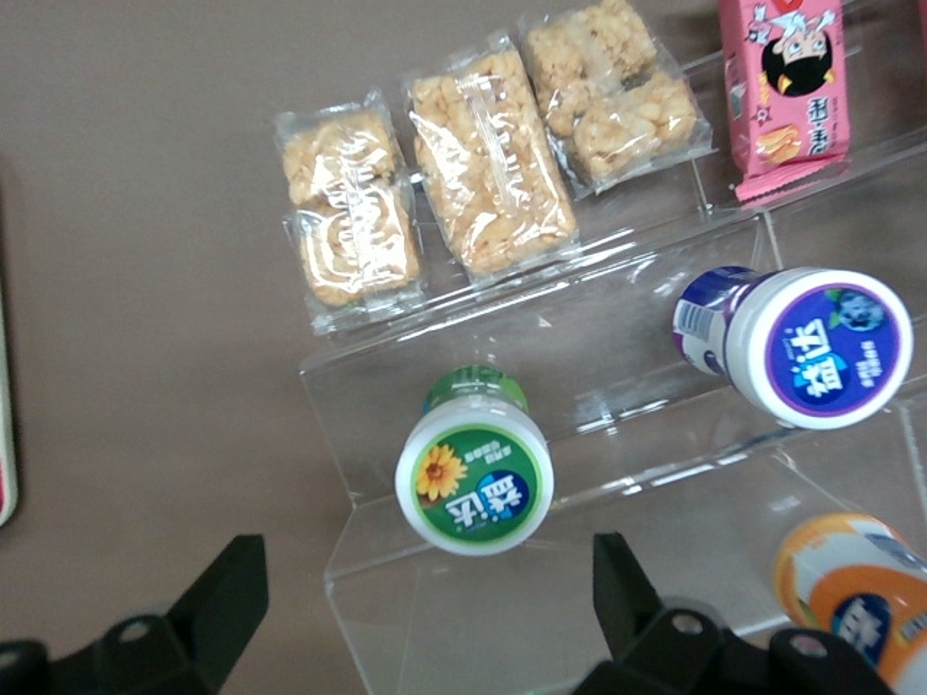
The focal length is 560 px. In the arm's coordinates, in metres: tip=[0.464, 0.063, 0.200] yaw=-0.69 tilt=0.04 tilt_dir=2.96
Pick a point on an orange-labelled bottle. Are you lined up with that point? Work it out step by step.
Orange-labelled bottle: pixel (853, 600)
Where the gripper would land: (445, 486)
Error right in the picture ≈ 0.132 m
Error up in the picture ≈ -0.033 m
Picture right, in the arm's axes = (cos(yaw), sin(yaw)) = (cos(-0.69), sin(-0.69)) = (0.771, -0.637)
Picture up, in the arm's axes = (-sin(yaw), cos(yaw)) = (0.637, 0.771)
Move = error right × picture right + error up × picture up = 0.132 × (0.771, -0.637) + (-0.033) × (0.637, 0.771) = (0.081, -0.110) m
Goal = tip + move = (0.464, 0.063) + (0.081, -0.110) = (0.545, -0.047) m
Distance to move = √(0.081² + (-0.110)²) = 0.137 m
Lined up (within 0.02 m)? 0.137 ≥ 0.02, so no
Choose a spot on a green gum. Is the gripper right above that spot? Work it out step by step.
Green gum: pixel (474, 466)
Where the gripper would land: (445, 486)
Error right in the picture ≈ 0.011 m
Error up in the picture ≈ 0.008 m
Picture right, in the arm's axes = (cos(yaw), sin(yaw)) = (cos(-0.69), sin(-0.69)) = (0.771, -0.637)
Picture up, in the arm's axes = (-sin(yaw), cos(yaw)) = (0.637, 0.771)
Move = error right × picture right + error up × picture up = 0.011 × (0.771, -0.637) + 0.008 × (0.637, 0.771) = (0.014, -0.001) m
Goal = tip + move = (0.464, 0.063) + (0.014, -0.001) = (0.478, 0.062) m
Distance to move = √(0.014² + (-0.001)²) = 0.014 m
Lined up (within 0.02 m)? 0.014 < 0.02, so yes
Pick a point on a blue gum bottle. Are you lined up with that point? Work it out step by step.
Blue gum bottle: pixel (795, 343)
Where the gripper would land: (445, 486)
Error right in the picture ≈ 0.117 m
Error up in the picture ≈ 0.048 m
Picture right, in the arm's axes = (cos(yaw), sin(yaw)) = (cos(-0.69), sin(-0.69)) = (0.771, -0.637)
Picture up, in the arm's axes = (-sin(yaw), cos(yaw)) = (0.637, 0.771)
Move = error right × picture right + error up × picture up = 0.117 × (0.771, -0.637) + 0.048 × (0.637, 0.771) = (0.121, -0.038) m
Goal = tip + move = (0.464, 0.063) + (0.121, -0.038) = (0.585, 0.025) m
Distance to move = √(0.121² + (-0.038)²) = 0.127 m
Lined up (within 0.02 m)? 0.127 ≥ 0.02, so no
